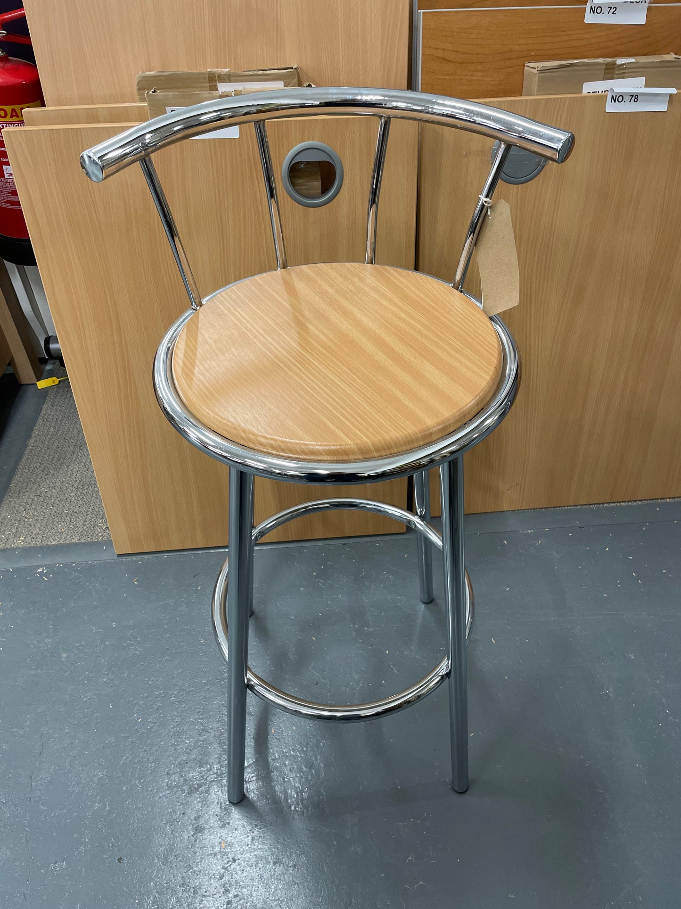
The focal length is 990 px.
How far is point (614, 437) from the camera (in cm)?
179.9
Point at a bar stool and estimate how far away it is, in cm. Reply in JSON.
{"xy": [337, 377], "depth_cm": 108.5}
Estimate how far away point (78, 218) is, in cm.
141.7
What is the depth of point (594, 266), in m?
1.570
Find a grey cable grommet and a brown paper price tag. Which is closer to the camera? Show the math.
Grey cable grommet: at (312, 155), depth ≈ 138.8 cm
Brown paper price tag: at (497, 260), depth ≈ 116.3 cm
Comparison: 116.3 < 138.8
Closer: brown paper price tag
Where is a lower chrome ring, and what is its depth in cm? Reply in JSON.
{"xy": [312, 705], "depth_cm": 130.6}
